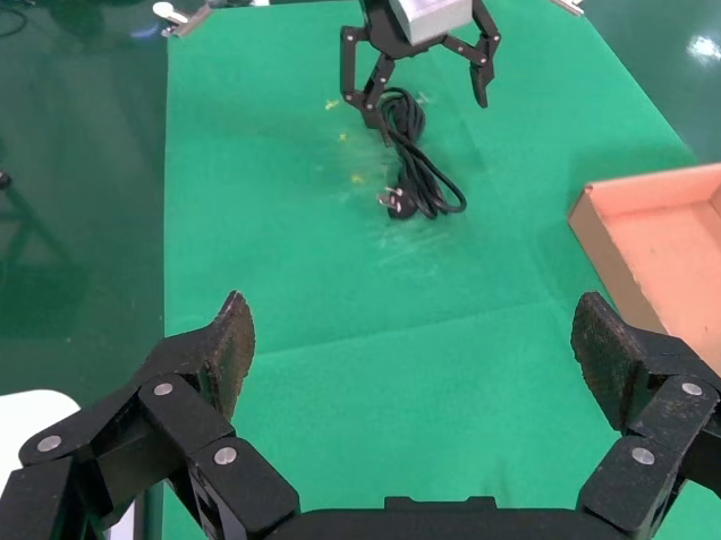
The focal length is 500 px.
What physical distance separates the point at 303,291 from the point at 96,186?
1.28m

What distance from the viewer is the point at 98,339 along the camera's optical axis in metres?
1.20

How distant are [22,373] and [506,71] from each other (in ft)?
3.90

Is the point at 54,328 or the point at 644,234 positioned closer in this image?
the point at 644,234

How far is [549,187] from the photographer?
53.4cm

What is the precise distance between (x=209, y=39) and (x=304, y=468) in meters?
0.55

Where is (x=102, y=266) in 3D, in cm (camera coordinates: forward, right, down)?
(131.4, -67.4, -0.9)

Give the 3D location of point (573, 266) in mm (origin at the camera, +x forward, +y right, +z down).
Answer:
(476, 209, -3)

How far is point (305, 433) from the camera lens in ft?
1.20

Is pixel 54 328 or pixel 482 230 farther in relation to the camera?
pixel 54 328

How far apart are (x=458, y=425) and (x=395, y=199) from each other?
218 millimetres

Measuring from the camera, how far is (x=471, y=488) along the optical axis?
13.82 inches

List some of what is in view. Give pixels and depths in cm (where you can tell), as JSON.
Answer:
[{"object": "data cable", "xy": [420, 162]}, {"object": "box", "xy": [619, 253], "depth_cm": 44.2}]

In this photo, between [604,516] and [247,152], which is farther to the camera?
[247,152]

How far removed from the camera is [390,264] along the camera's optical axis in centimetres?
45.7

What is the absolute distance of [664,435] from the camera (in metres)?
0.08

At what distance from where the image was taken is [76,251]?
1.33 m

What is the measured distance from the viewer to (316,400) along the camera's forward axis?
37.9 centimetres
